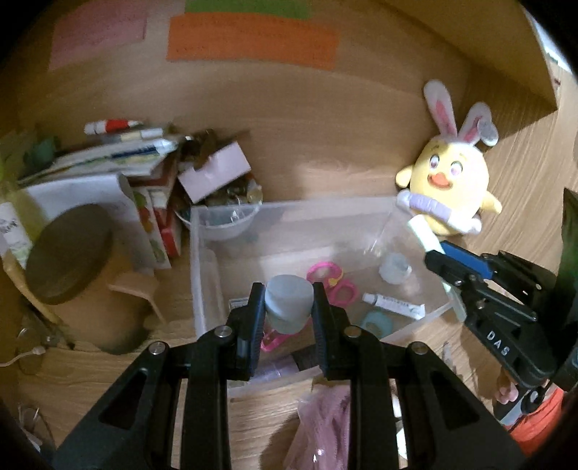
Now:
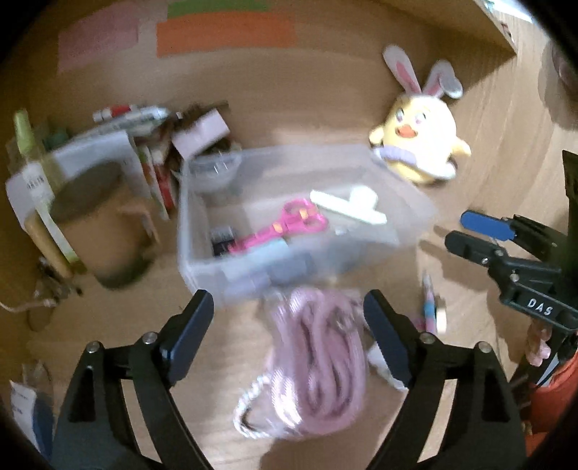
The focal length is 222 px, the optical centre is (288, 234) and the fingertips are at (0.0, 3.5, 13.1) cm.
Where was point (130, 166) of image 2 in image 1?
[123, 212]
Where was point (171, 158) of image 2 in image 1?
[176, 196]
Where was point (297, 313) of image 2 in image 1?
[331, 413]
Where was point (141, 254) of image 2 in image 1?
[141, 322]
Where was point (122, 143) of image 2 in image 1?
[112, 187]
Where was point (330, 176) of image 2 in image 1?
[358, 231]
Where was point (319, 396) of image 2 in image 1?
out of view
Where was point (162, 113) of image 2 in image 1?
[168, 144]
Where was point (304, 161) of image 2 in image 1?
[330, 211]
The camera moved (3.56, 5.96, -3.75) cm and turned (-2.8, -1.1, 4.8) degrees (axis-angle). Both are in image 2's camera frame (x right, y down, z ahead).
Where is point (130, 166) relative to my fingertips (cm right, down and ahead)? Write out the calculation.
In image 1: (123, 212)
Lens distortion: too large to triangulate
Estimated depth ~ 18.7 cm
Right of the camera ~ -17.1 cm
Down from the camera ~ -7.3 cm
From the fingertips = (right, down, depth) - fingertips = (-17.1, -7.3, 18.7) - (0.0, 3.5, 13.1) = (-17.1, -10.8, 5.6) cm
Between the fingers? no
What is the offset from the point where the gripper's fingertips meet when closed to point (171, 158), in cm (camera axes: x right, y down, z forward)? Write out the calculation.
In image 1: (176, 196)
Lens distortion: too large to triangulate
Estimated depth ~ 25.4 cm
Right of the camera ~ -15.6 cm
Down from the camera ~ -10.2 cm
From the fingertips = (right, down, depth) - fingertips = (-15.6, -10.2, 25.4) - (0.0, 3.5, 13.1) = (-15.6, -13.7, 12.3) cm
Between the fingers? no
